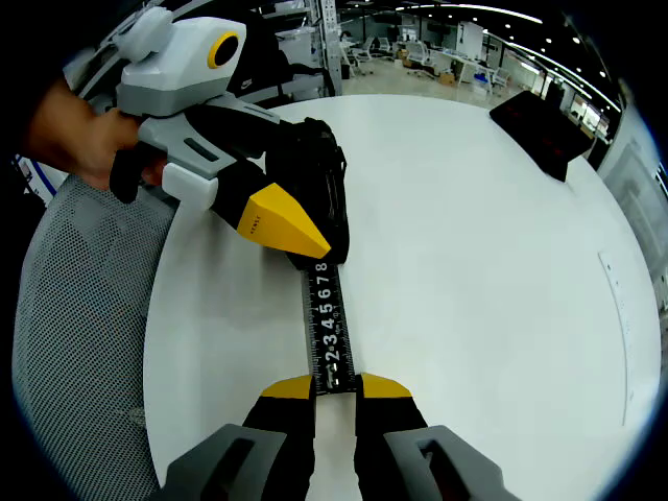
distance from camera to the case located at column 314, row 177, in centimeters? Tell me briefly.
The case located at column 314, row 177 is at a depth of 11.6cm.
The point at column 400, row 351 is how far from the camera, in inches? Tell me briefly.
The camera sees the point at column 400, row 351 at a depth of 5.1in.
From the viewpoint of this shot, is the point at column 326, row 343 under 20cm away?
yes
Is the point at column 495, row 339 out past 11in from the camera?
no
